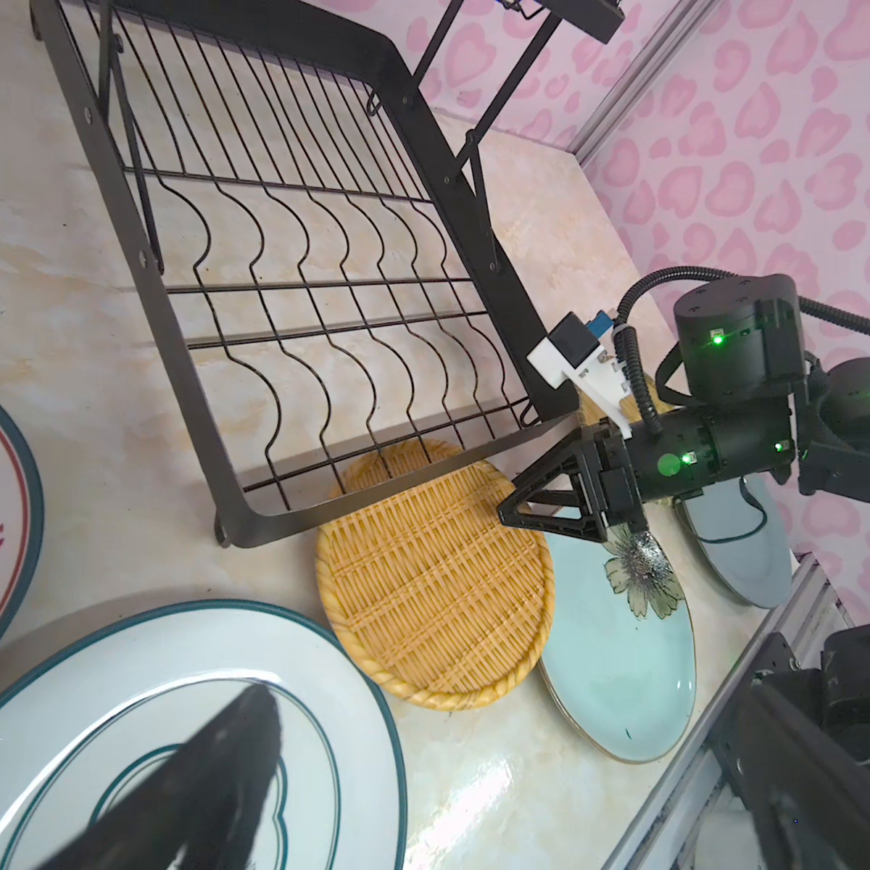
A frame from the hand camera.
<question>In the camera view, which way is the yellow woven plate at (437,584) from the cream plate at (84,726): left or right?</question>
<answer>Right</answer>
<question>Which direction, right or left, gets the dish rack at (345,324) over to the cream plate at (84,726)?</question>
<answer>Left</answer>
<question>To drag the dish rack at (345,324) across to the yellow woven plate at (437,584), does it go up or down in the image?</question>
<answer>Down</answer>
